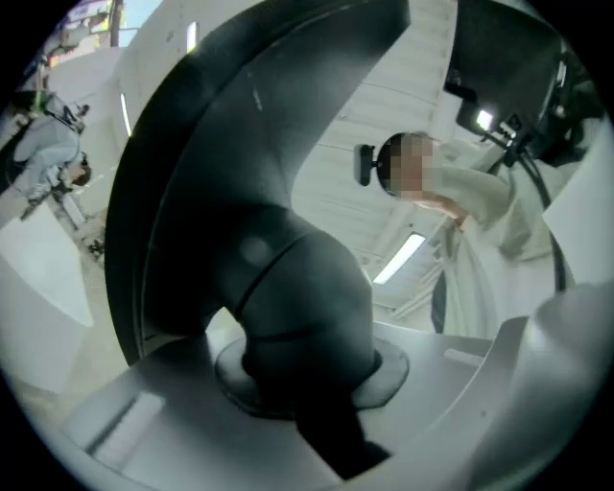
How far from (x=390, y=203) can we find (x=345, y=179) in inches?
25.23

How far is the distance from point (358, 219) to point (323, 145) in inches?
41.44

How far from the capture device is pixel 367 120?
43.49 inches

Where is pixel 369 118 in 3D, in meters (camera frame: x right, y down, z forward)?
(0.628, -1.231, 1.086)

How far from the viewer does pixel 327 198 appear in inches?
73.86

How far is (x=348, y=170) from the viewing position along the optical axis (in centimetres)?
154.0

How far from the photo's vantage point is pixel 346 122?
3.895ft

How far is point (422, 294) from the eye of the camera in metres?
2.390

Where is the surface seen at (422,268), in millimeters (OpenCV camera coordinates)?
(1966, 418, 2030)

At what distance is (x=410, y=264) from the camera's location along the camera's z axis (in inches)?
81.83

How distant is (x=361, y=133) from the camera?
122.1cm

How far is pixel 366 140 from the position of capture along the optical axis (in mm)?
1252

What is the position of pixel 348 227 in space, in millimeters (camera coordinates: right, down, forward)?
(631, -230, 2071)

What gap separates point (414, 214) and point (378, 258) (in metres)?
0.918

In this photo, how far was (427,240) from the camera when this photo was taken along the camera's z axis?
5.559 ft
